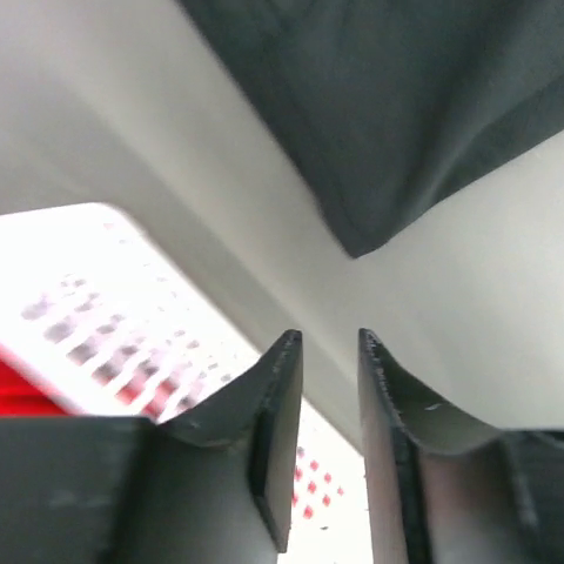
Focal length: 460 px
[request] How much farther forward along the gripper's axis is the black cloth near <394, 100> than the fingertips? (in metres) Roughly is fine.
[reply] 0.08 metres
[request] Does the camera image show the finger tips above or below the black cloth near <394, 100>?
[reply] below
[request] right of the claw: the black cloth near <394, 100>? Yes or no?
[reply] yes
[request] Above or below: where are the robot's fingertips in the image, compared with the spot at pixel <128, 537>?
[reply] above
